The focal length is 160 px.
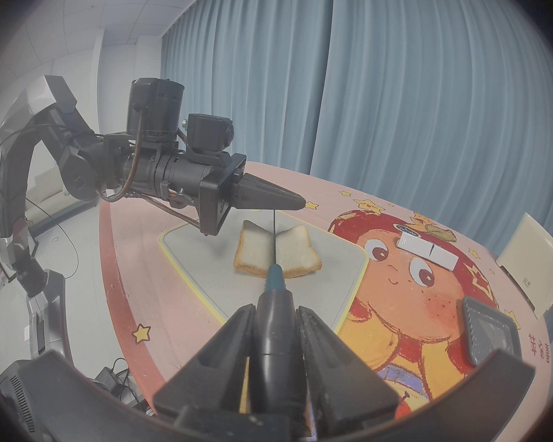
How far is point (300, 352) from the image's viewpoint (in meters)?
0.061

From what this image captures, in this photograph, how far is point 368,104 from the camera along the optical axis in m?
0.697

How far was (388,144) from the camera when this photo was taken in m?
0.715

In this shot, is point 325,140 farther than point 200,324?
Yes

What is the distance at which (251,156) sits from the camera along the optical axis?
1.388m

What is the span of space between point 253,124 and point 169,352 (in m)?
1.471

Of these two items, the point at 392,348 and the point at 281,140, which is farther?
the point at 281,140

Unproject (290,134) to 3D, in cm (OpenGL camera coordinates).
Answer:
(9.4, 60.8, -105.3)

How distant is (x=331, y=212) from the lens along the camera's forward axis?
0.328 m

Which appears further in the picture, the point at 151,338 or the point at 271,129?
the point at 271,129

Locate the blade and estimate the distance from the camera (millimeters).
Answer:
(275,253), 190 millimeters

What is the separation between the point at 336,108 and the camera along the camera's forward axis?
2.634 feet

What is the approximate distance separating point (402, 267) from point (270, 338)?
0.233 meters

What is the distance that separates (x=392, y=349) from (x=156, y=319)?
0.219 m

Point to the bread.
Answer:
[296, 252]

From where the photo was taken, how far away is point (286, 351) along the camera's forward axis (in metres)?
0.059

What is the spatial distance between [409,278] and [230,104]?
1.705 metres

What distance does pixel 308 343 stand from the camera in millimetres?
59

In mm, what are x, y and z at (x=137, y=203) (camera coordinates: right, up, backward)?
(-313, 41, -293)
